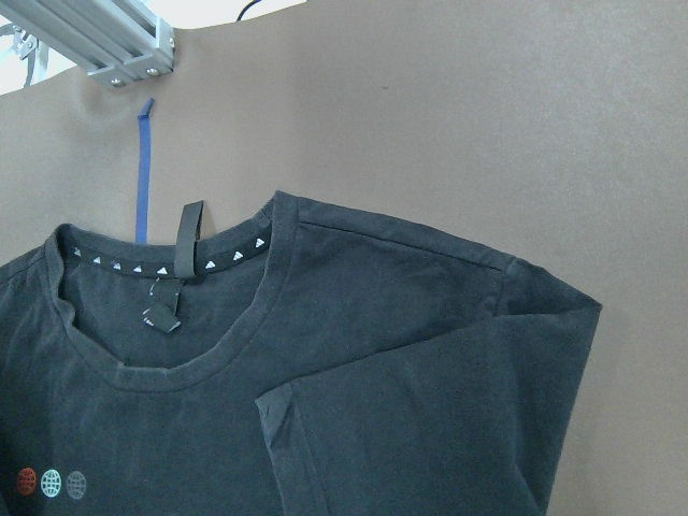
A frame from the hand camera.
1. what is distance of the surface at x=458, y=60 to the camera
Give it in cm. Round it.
Roughly 30 cm.
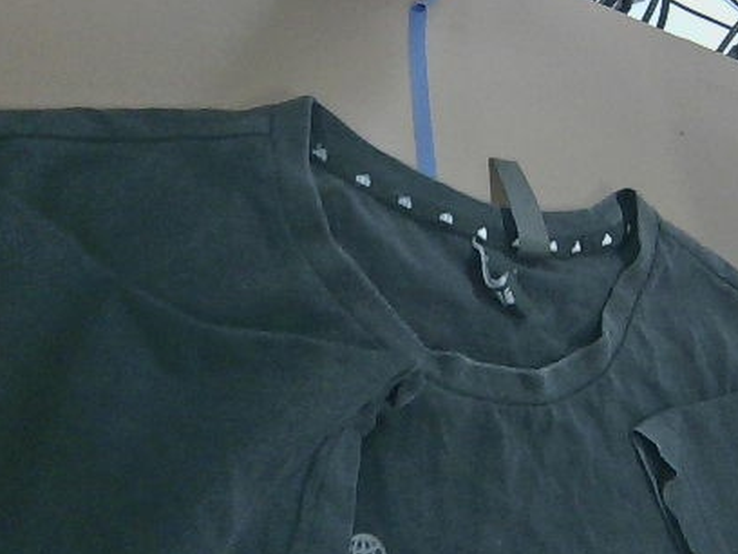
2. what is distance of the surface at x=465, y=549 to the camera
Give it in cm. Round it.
Roughly 31 cm.
